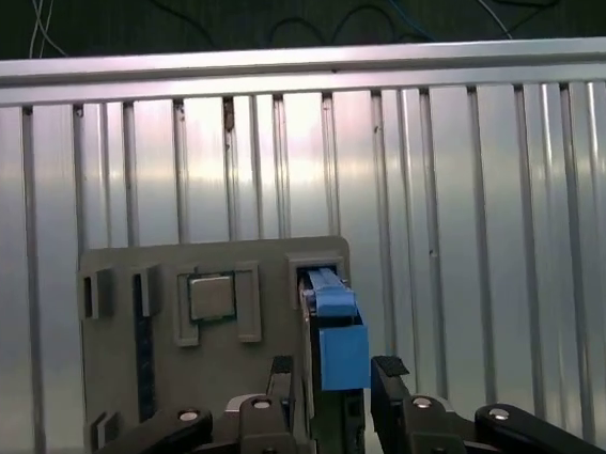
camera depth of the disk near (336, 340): 178 mm
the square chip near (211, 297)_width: 32 mm
